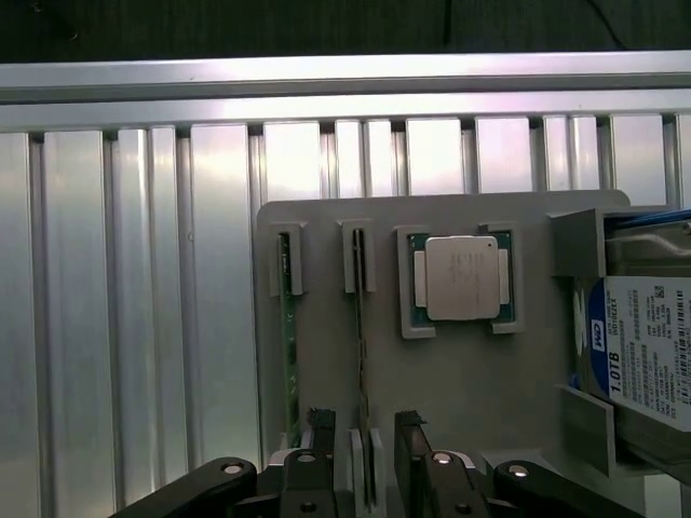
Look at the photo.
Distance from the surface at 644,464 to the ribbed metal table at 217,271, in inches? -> 8.9 in
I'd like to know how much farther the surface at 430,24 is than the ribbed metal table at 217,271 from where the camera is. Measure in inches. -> 35.3 in
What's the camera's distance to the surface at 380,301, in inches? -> 9.0 in
